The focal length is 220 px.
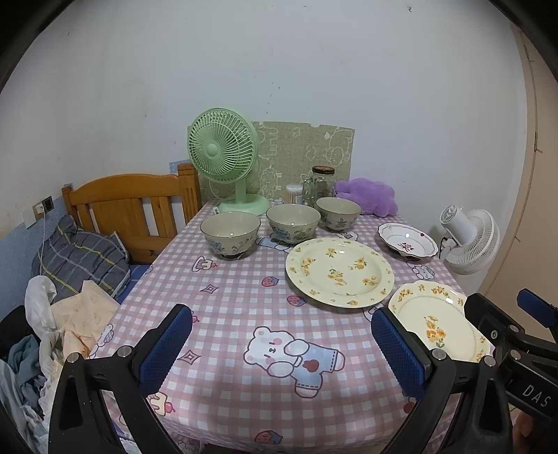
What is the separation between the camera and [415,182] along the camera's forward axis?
70.4cm

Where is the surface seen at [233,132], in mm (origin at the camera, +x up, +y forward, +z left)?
(269, 459, 116)

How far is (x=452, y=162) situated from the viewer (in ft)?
2.08

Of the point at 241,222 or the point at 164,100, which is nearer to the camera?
the point at 241,222

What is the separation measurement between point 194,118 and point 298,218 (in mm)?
530

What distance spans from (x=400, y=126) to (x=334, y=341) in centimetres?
73.9

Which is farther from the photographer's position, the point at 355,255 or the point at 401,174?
the point at 401,174

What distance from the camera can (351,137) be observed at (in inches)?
25.49

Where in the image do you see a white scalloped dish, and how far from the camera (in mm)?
(407, 240), 527 mm

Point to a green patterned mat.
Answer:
(307, 149)

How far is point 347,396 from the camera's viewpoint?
0.20m

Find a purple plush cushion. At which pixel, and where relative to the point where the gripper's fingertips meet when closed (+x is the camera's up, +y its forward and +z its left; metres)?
(369, 194), offset (0.198, 0.521, -0.290)

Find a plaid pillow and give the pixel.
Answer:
[80,258]

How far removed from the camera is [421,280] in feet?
1.10

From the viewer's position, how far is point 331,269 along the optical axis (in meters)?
0.42

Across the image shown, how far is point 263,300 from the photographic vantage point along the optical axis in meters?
0.35

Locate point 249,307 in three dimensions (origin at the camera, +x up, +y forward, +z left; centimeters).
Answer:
(-10.3, 33.6, 5.1)

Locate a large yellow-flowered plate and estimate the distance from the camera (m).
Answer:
(340, 271), 0.411 m

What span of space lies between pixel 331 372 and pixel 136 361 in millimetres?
247

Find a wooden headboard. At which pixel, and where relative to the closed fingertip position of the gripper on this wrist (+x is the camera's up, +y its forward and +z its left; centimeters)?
(132, 206), offset (20.3, 65.3, 66.5)

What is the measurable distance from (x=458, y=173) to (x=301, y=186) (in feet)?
2.34

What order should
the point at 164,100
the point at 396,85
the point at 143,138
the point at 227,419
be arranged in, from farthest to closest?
the point at 143,138 > the point at 164,100 > the point at 396,85 > the point at 227,419

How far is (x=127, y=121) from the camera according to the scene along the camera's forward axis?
0.61 m
